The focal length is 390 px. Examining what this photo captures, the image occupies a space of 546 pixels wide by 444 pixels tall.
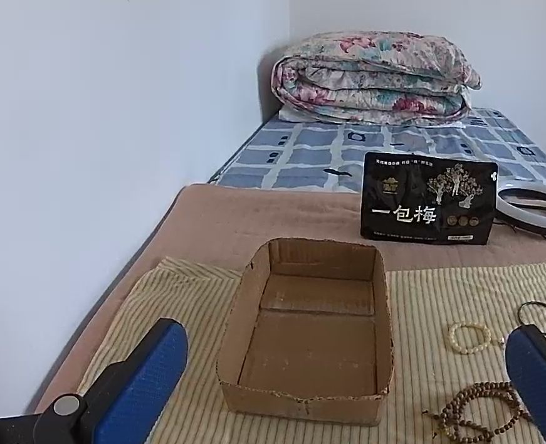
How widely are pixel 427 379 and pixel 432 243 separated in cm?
29.8

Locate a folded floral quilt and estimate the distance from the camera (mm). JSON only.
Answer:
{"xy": [372, 80], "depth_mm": 1248}

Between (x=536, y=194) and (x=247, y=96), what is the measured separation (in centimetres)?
90.7

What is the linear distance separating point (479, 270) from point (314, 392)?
0.337 meters

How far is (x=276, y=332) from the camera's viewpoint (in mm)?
476

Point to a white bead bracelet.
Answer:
(471,337)

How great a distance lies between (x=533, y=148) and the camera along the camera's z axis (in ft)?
3.581

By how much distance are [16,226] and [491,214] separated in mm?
709

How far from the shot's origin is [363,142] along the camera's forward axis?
3.720ft

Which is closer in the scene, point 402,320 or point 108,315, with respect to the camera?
point 402,320

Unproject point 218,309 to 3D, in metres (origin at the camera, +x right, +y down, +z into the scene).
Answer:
(-0.077, 0.119, 0.523)

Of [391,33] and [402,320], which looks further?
[391,33]

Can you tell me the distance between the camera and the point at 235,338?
0.424 m

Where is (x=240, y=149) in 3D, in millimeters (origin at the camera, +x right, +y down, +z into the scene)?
(-104, -223, 1186)

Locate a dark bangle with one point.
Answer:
[540,317]

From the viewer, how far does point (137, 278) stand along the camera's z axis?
23.45 inches

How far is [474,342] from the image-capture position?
427 millimetres

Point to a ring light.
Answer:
[541, 209]

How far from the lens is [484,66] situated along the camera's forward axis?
1.516 meters

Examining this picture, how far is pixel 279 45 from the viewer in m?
1.533

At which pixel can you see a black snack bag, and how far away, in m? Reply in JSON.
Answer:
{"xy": [429, 206], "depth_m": 0.612}

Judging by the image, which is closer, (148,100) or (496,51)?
(148,100)
